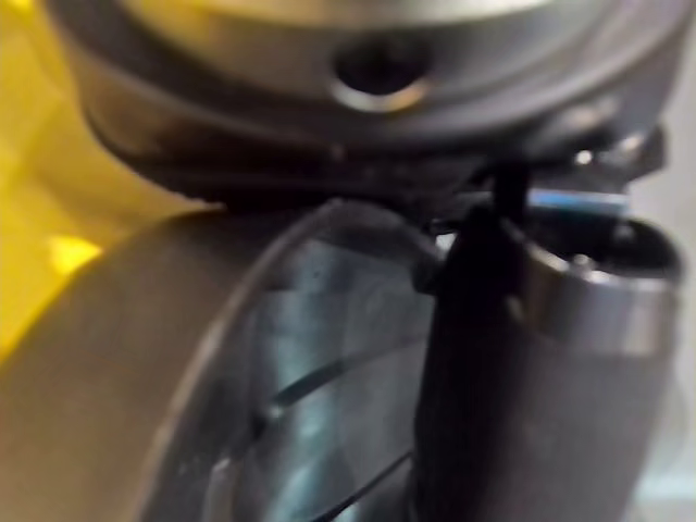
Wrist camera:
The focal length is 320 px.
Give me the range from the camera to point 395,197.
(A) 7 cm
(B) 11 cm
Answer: A
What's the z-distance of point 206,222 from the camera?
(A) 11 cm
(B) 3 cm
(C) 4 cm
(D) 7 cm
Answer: D
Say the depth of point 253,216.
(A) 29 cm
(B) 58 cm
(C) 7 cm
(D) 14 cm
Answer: C
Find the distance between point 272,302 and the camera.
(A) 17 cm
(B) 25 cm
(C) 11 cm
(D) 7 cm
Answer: D
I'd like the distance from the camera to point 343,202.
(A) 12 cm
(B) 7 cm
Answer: B
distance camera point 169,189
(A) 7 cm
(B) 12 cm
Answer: A
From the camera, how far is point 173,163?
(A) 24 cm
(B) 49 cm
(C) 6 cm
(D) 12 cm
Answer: C
